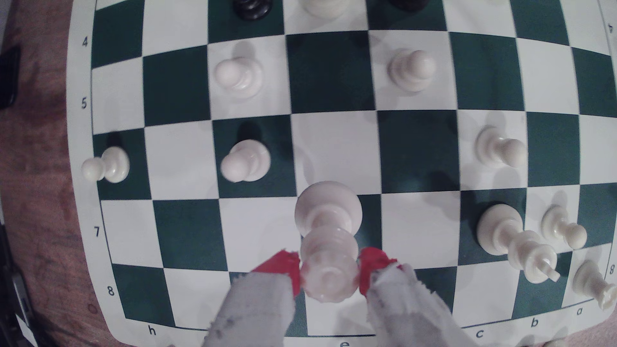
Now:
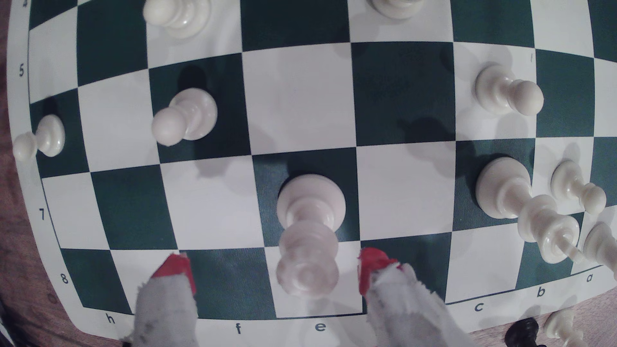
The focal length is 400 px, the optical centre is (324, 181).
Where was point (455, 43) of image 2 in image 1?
[458, 111]
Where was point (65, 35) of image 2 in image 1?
[131, 80]
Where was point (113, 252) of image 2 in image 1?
[166, 270]
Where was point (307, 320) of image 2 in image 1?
[333, 339]
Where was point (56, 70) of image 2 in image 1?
[122, 109]
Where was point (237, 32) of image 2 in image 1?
[287, 98]
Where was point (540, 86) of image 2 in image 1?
[529, 143]
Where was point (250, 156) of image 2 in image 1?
[295, 197]
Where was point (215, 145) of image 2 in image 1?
[267, 187]
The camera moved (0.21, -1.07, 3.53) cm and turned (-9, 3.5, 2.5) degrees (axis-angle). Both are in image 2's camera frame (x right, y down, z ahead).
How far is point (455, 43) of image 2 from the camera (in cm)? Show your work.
Match in image 1: (458, 111)
Lens distortion: too large to triangulate
Estimated depth ≈ 12.7 cm
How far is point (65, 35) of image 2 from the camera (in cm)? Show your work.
Match in image 1: (131, 80)
Lens distortion: too large to triangulate
Estimated depth ≈ 12.1 cm
